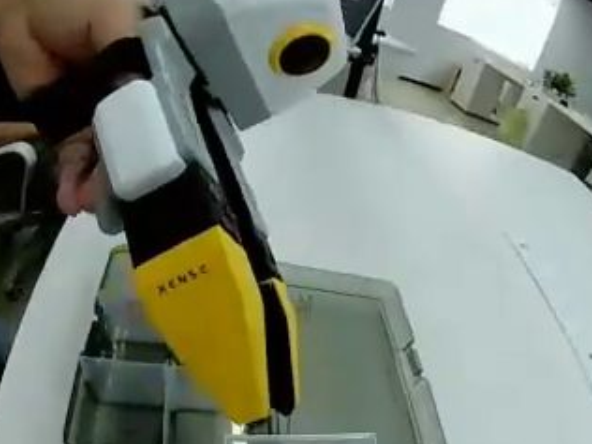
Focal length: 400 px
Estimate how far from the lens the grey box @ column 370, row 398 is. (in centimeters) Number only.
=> 25.7
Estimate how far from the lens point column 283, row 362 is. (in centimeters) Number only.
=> 12.8
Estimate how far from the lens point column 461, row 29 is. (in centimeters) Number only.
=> 419.1
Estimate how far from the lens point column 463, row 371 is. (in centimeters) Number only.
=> 31.3
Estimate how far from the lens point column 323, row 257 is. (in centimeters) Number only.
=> 39.4
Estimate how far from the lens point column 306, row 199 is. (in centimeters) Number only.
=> 47.7
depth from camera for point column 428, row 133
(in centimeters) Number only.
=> 81.7
